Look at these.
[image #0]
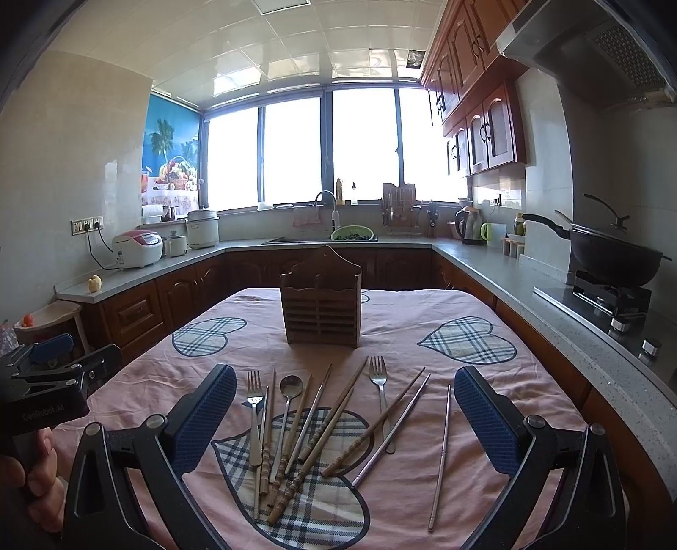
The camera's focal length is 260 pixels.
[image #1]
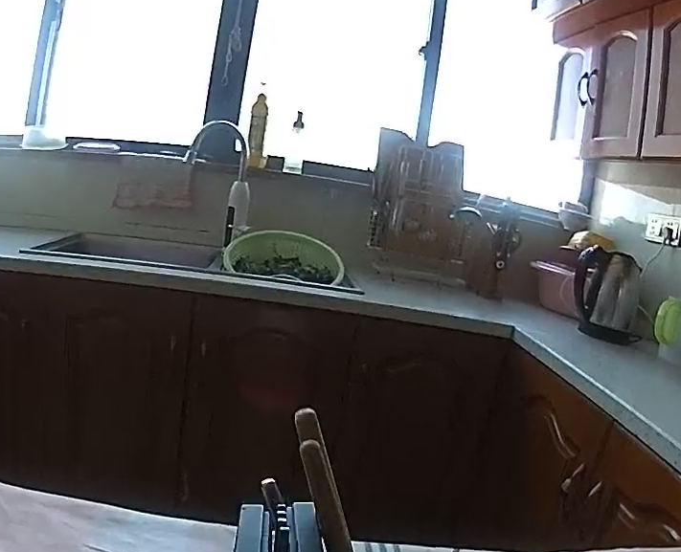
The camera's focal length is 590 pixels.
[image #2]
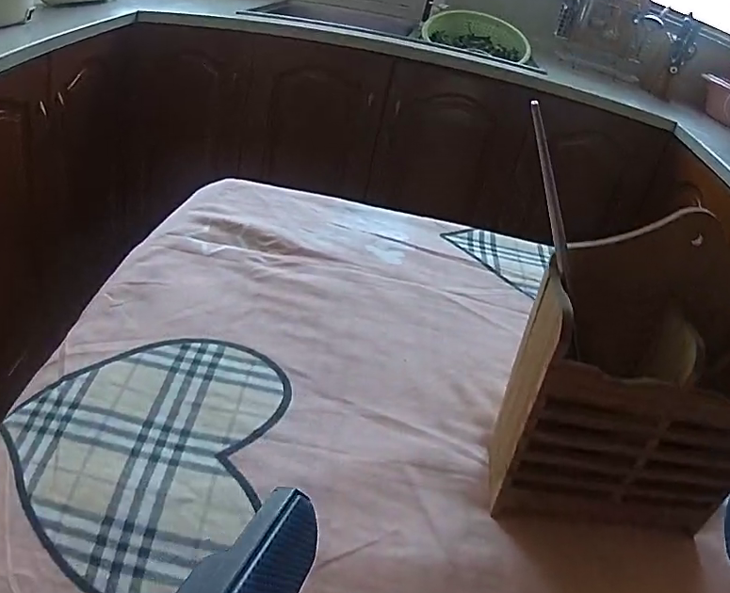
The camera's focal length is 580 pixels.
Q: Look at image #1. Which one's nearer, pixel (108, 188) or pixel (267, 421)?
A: The nearer to the camera, of pixel (108, 188) and pixel (267, 421), is pixel (267, 421).
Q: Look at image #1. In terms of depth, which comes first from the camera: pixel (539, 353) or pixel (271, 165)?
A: For pixel (539, 353) versus pixel (271, 165), closer to the camera is pixel (539, 353).
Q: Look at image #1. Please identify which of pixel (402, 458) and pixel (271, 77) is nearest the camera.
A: Between pixel (402, 458) and pixel (271, 77), the one that comes first in depth is pixel (402, 458).
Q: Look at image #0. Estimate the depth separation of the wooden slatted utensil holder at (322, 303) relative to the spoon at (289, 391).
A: Along the optical axis, the wooden slatted utensil holder at (322, 303) is offset behind the spoon at (289, 391) by 114 mm.
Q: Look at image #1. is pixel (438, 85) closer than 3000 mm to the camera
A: yes
